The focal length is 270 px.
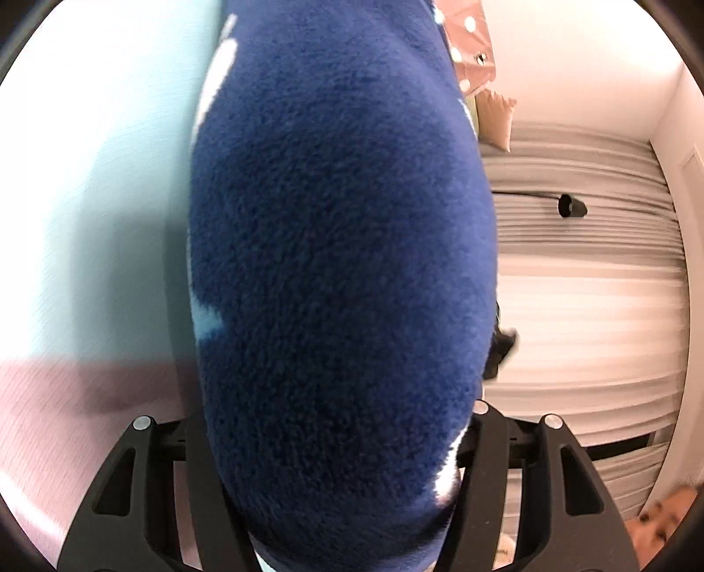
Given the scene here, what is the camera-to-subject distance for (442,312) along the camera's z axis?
0.055 meters

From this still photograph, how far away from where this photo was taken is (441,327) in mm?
56

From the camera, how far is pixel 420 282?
0.055 metres

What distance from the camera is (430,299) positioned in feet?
0.181

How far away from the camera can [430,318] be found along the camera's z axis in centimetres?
5.6

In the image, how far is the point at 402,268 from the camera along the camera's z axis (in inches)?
2.19

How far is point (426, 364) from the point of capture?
0.057 meters

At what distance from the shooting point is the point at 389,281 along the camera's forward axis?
0.183ft
